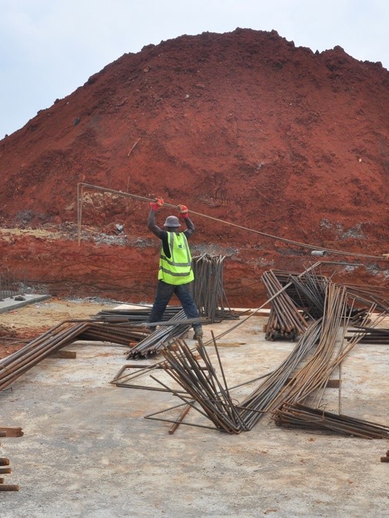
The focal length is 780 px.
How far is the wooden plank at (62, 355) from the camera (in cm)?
882.8
